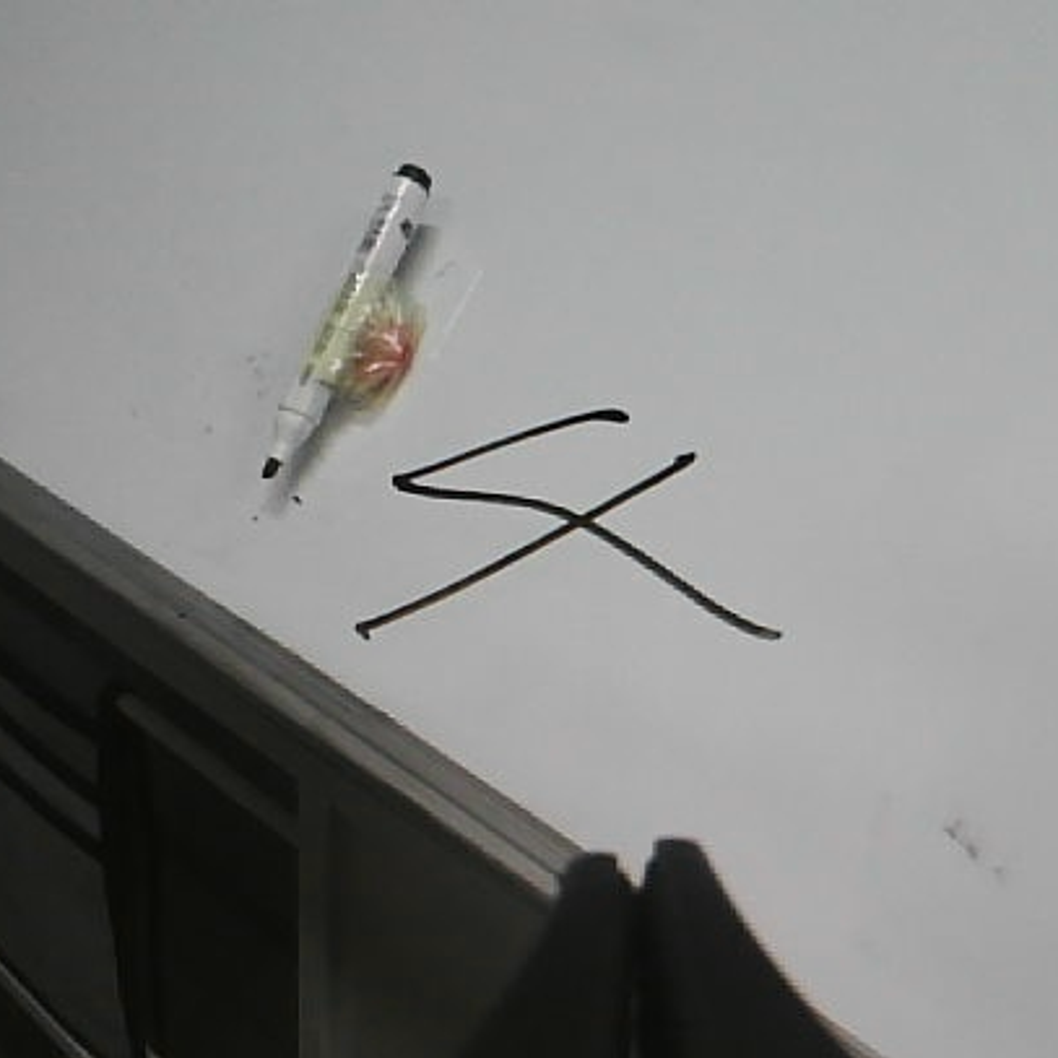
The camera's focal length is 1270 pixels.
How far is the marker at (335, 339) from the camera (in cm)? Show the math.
True size ≈ 12.9 cm
Endpoints: (269, 476), (420, 168)
Size in pixels = √((420 - 269)² + (476 - 168)²) = 343 px
Distance from the camera = focal length · true size / size in pixels = 1270 · 12.9 / 343 = 47.8 cm
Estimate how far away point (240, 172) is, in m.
0.543
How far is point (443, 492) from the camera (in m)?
0.441
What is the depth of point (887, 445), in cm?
38.6
